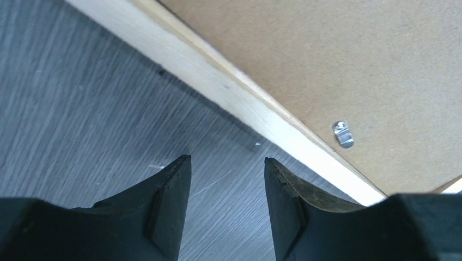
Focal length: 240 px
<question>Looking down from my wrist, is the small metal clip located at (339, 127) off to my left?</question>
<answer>No</answer>
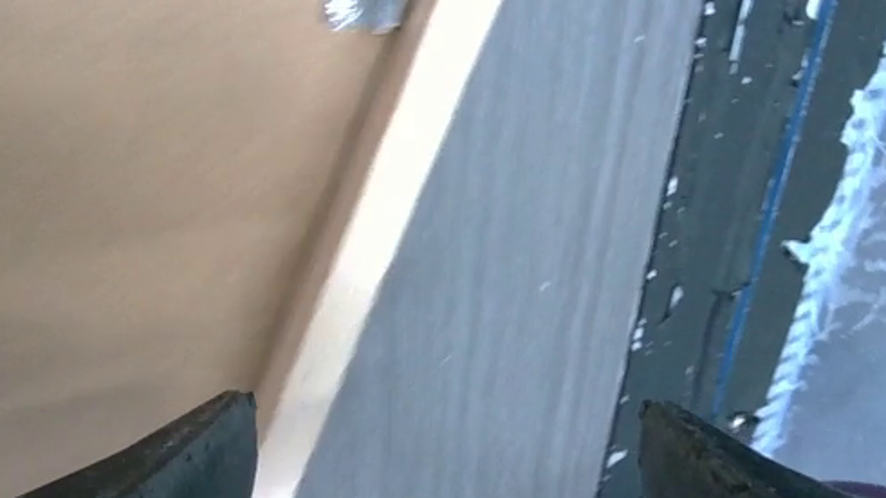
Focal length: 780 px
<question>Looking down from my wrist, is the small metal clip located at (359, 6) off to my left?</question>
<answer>Yes</answer>
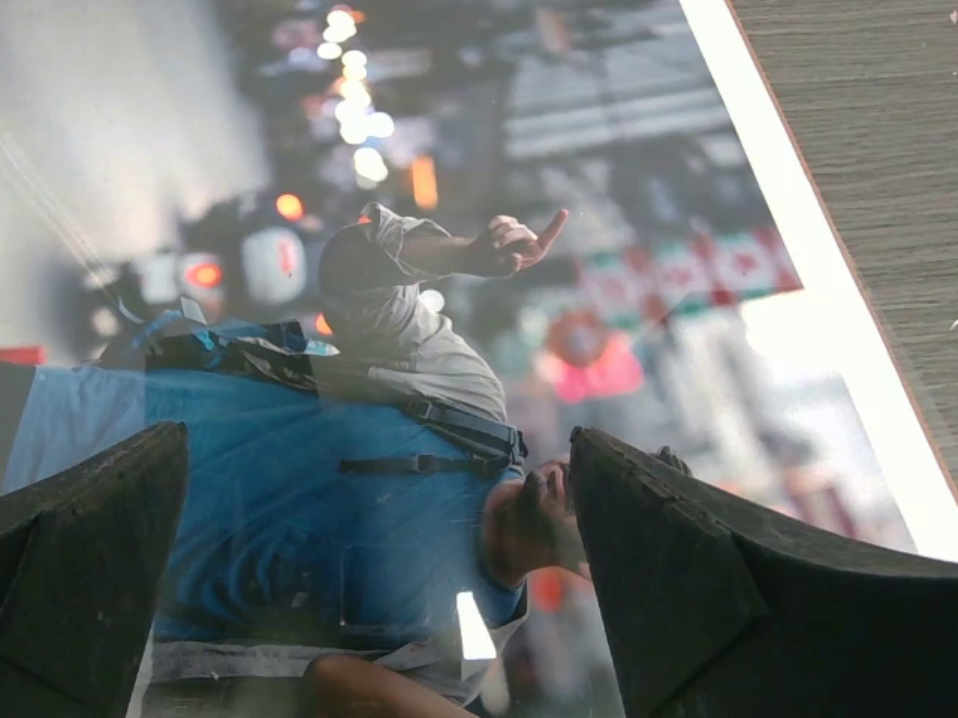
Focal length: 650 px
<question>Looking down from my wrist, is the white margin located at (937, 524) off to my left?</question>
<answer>No</answer>
